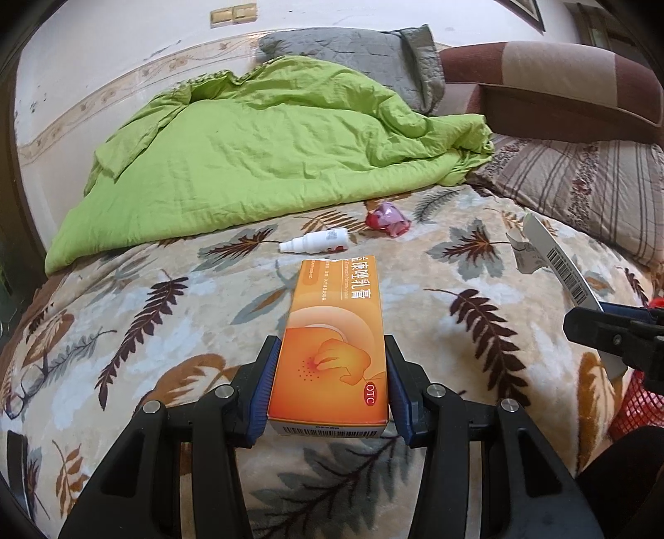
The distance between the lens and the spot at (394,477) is 12 centimetres.
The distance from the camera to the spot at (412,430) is 7 centimetres.
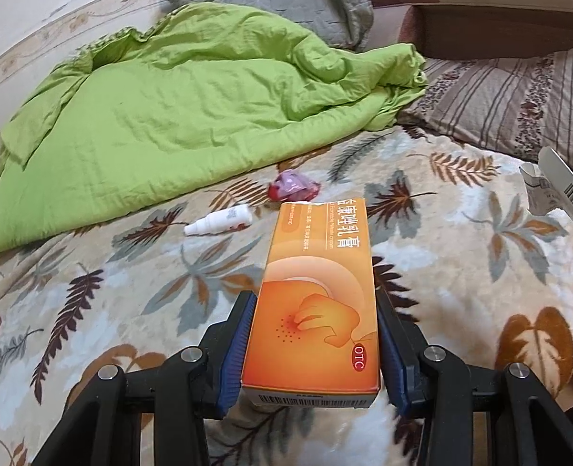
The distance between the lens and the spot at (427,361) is 7 centimetres.
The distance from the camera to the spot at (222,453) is 16 centimetres.
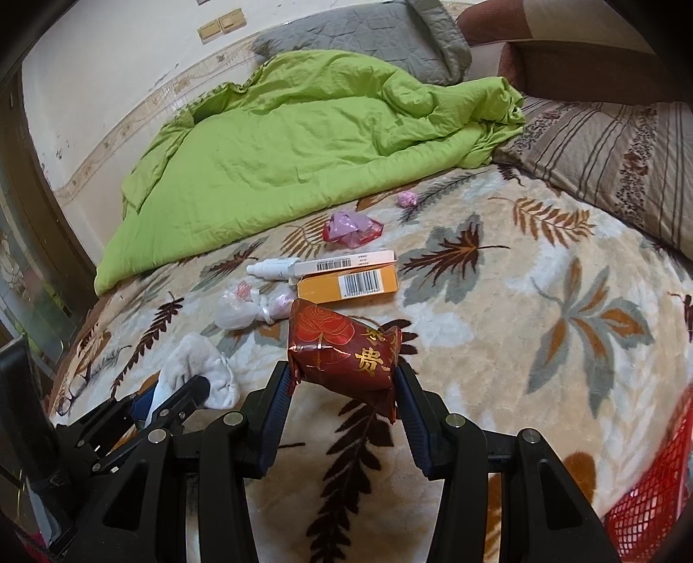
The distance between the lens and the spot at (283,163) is 53 centimetres.
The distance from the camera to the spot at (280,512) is 14 centimetres.
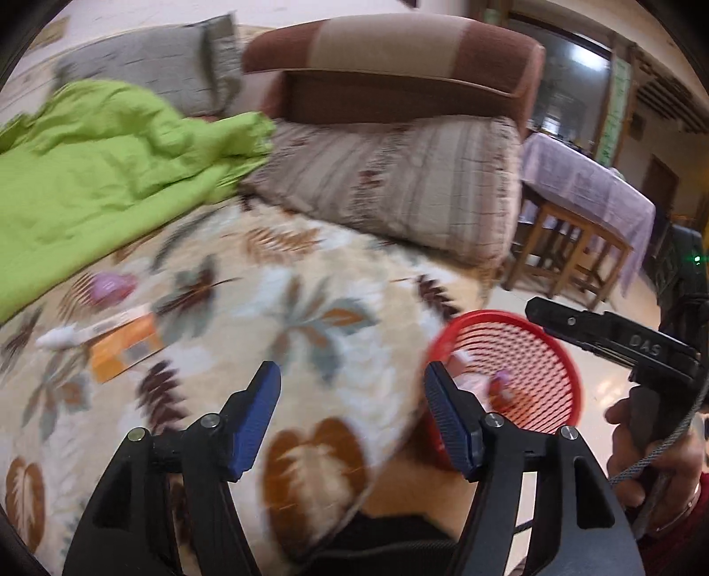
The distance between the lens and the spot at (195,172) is 49 centimetres.
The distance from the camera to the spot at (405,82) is 49 centimetres.
